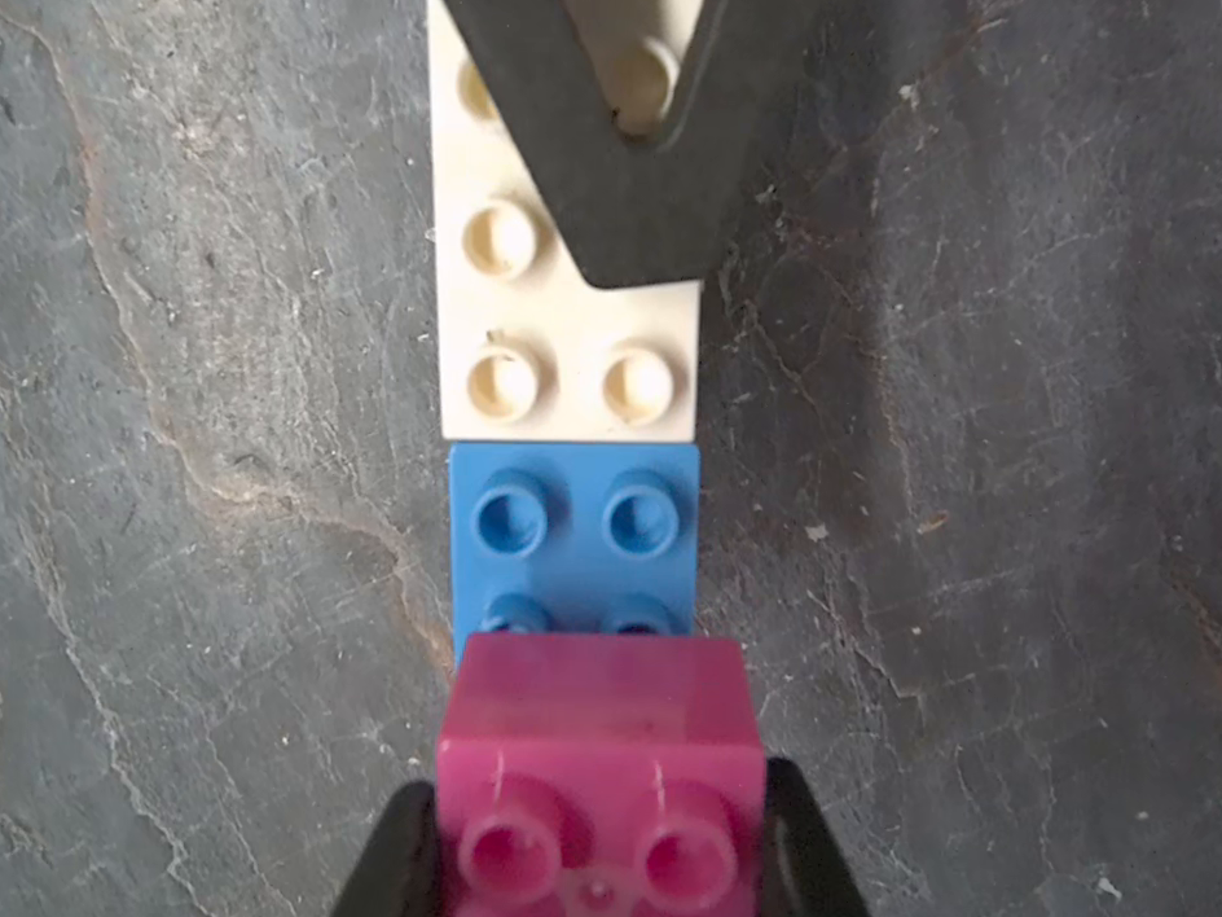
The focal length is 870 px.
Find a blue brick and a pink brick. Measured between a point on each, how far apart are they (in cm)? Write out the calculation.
Blue brick: pixel (574, 520), depth: about 10.0 cm
Pink brick: pixel (599, 735), depth: about 7.9 cm
Gap in the image plane: about 1.5 cm
Depth gap = 10.0 - 7.9 = 2.1 cm
Distance = sqrt(gap in the image plane^2 + depth gap^2) = sqrt(1.5^2 + 2.1^2) = 2.6 cm
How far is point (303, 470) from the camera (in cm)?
19.1
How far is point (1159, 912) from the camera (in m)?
0.210
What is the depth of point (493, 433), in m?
0.099
